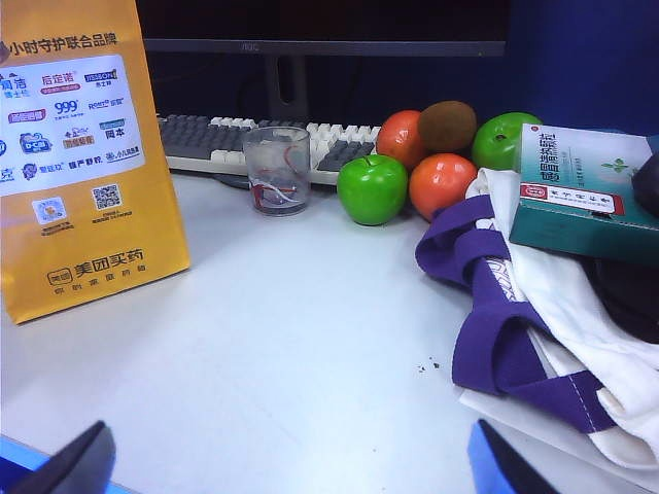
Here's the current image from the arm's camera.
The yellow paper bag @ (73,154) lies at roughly 35.1 cm from the camera.
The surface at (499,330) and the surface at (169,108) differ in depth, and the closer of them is the surface at (499,330).
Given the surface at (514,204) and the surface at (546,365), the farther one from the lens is the surface at (514,204).
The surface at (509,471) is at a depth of 8.0 cm.
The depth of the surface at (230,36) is 60.3 cm.
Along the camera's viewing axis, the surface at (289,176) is 54.8 cm out.
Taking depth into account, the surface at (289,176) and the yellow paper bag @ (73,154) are 24.4 cm apart.
